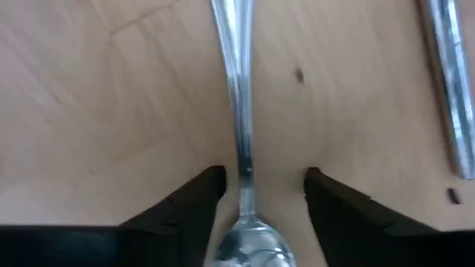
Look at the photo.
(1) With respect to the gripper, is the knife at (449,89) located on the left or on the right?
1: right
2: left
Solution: 1
